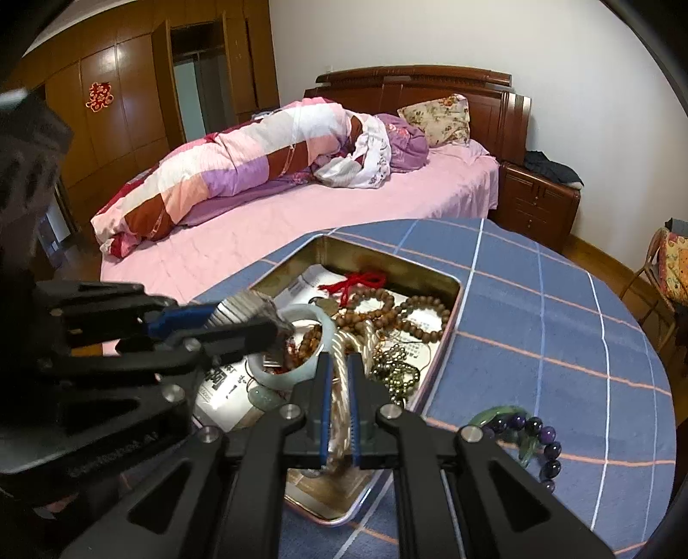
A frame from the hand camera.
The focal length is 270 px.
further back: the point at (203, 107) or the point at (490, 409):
The point at (203, 107)
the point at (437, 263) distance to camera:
28 cm
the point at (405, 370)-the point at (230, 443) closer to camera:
The point at (230, 443)
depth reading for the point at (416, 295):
24 cm
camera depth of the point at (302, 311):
21 cm
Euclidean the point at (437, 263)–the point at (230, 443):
27 cm
